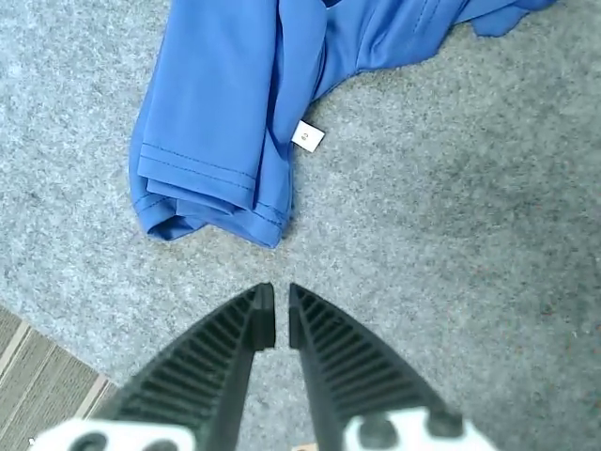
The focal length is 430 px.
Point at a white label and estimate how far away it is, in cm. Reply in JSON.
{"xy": [307, 136], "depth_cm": 20.4}
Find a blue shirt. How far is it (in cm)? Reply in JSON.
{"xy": [242, 65], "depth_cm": 19.0}
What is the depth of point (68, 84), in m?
0.209
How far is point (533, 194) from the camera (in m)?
0.221
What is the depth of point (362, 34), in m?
0.190
